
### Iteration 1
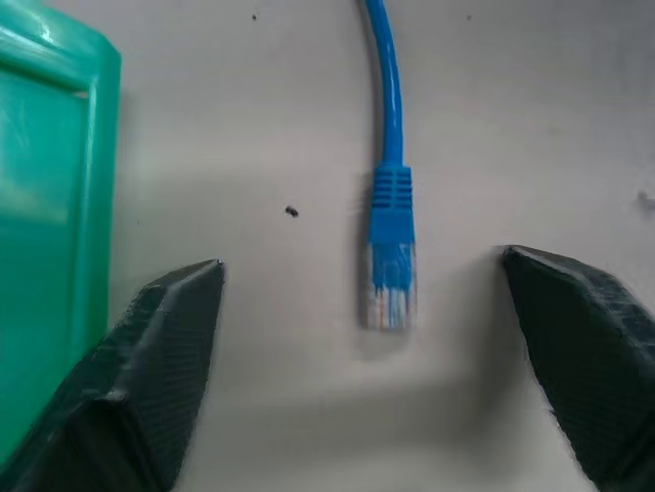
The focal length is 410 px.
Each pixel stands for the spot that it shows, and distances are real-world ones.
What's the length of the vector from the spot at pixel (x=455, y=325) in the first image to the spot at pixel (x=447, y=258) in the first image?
roughly 0.6 in
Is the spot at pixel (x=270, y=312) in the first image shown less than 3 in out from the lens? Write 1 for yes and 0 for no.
0

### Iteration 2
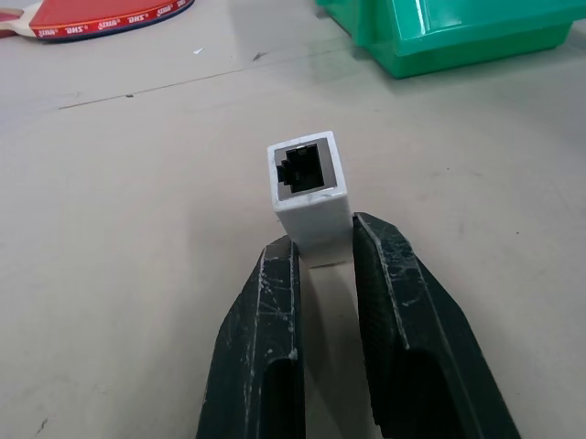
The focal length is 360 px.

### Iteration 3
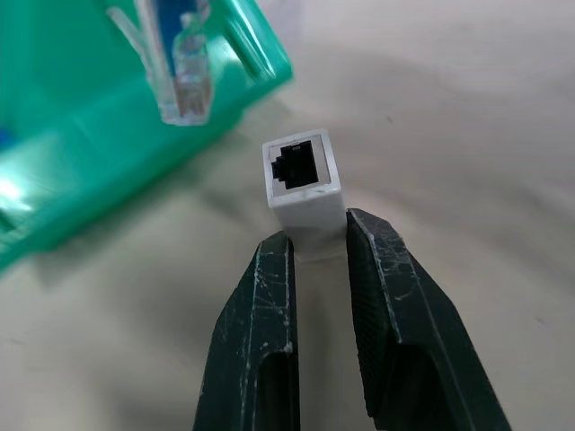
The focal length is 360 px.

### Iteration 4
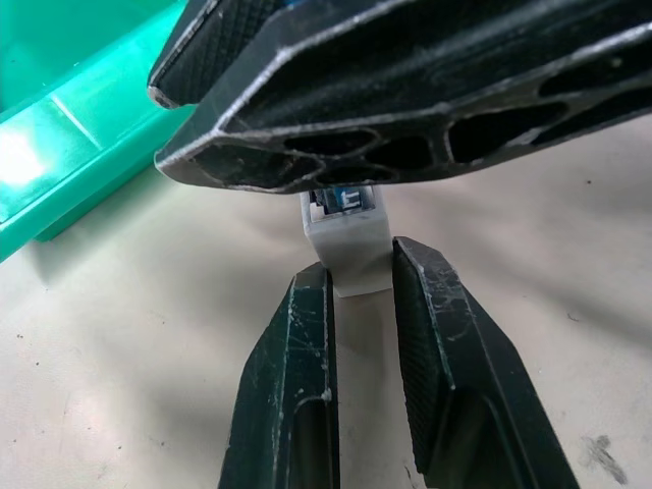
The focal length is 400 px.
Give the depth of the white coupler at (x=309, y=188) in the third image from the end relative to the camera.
roughly 3.6 in
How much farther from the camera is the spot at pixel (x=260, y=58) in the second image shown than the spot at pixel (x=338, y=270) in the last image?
5.5 in
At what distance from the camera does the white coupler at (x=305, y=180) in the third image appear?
roughly 3.6 in
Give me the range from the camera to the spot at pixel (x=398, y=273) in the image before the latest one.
roughly 2.7 in
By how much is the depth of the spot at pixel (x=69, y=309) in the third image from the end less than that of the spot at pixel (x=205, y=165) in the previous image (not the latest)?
1.5 in
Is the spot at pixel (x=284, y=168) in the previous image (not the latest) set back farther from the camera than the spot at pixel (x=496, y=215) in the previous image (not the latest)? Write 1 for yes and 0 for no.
0
